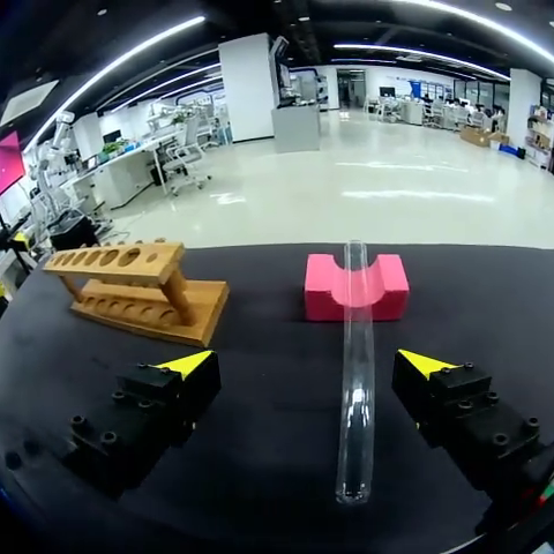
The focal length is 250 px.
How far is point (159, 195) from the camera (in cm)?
277.0
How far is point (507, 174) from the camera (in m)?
2.835
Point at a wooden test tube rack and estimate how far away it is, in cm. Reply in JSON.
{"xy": [136, 291], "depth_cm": 21.7}
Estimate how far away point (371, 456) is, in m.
0.114
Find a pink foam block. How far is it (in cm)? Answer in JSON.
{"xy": [326, 291], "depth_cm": 17.7}
